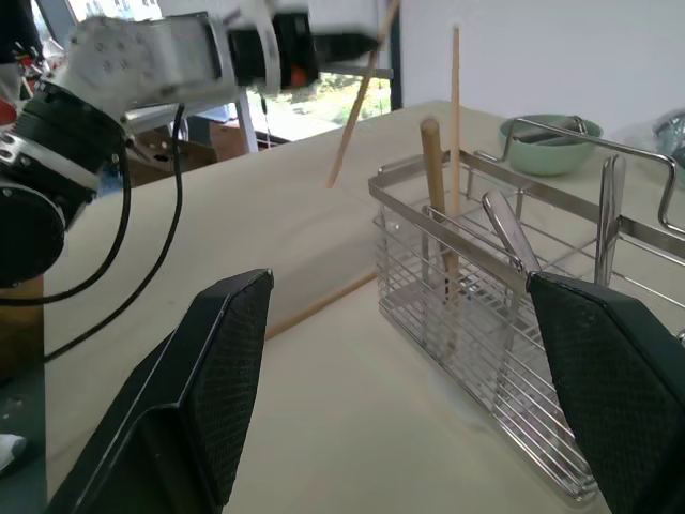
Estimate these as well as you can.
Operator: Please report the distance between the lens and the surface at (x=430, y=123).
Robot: 21.7 centimetres
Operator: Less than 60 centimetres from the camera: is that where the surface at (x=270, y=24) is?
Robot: yep
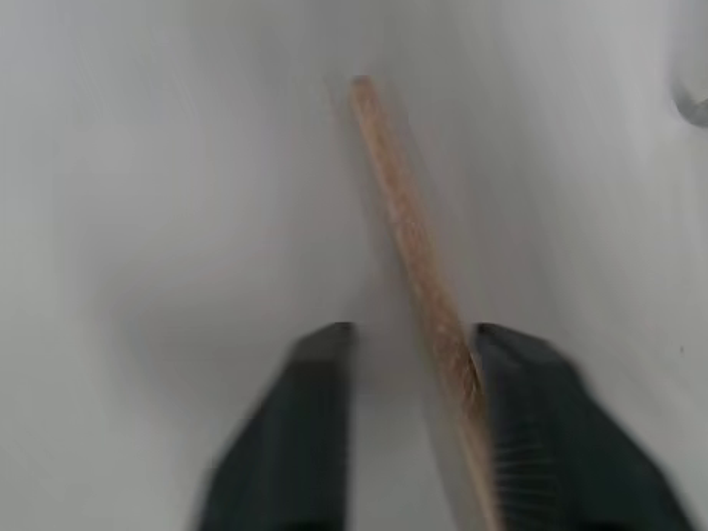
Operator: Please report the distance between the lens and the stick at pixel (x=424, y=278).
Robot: 10.6 centimetres
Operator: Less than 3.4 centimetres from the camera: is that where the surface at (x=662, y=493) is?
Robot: nope
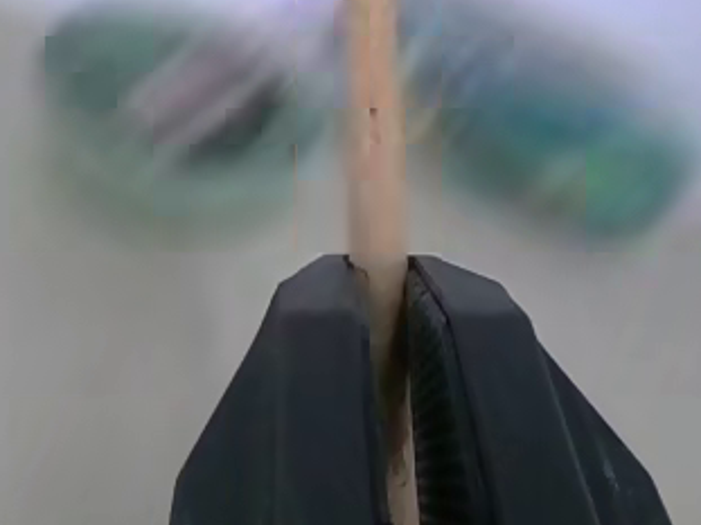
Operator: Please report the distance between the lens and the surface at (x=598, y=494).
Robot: 6.6 centimetres
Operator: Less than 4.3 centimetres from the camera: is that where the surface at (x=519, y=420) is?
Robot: nope
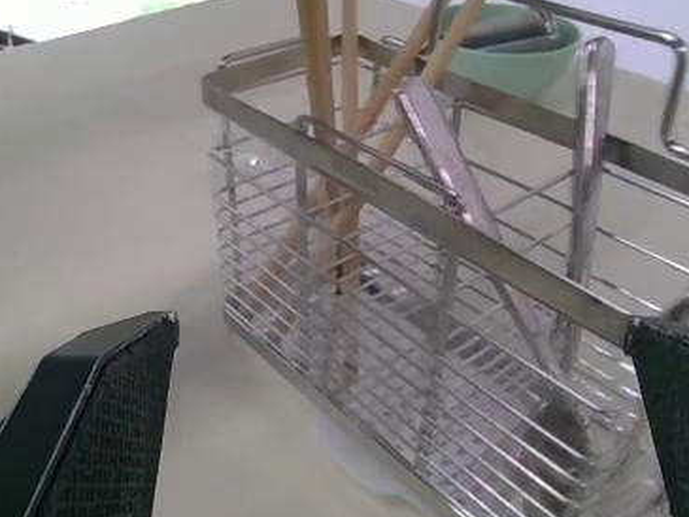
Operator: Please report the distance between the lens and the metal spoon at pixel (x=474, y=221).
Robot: 21.3 centimetres
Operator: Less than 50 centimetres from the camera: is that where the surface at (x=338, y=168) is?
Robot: yep
